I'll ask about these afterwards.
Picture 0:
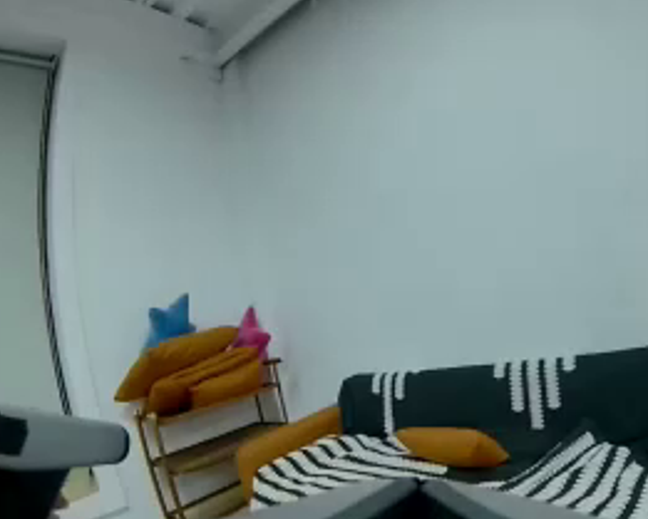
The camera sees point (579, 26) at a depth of 1.08m.
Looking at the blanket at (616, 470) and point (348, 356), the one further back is point (348, 356).
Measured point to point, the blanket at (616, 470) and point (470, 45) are 1.62m apart.
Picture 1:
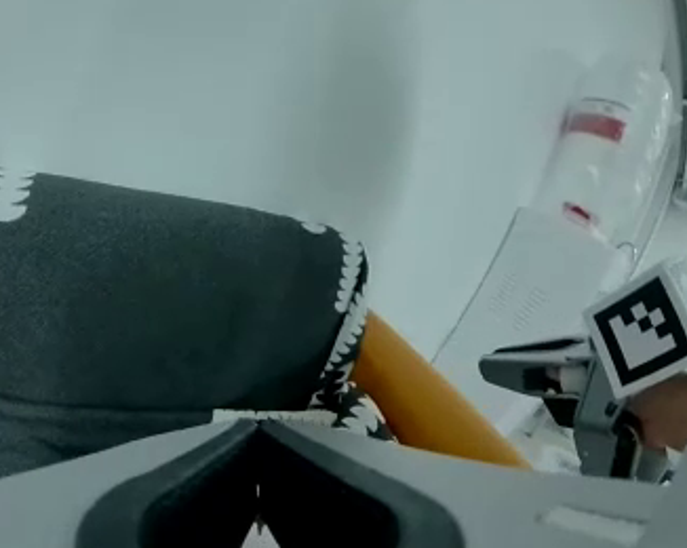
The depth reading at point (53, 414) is 0.25m.
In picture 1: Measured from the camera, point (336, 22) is 0.36m away.
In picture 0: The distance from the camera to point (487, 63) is 1.34m.
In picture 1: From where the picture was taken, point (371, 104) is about 0.45m away.
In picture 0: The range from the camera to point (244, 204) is 2.42m.
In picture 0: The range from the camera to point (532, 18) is 1.21m.
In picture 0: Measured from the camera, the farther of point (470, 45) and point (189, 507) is point (189, 507).
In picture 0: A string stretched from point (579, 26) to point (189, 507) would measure 2.71m.
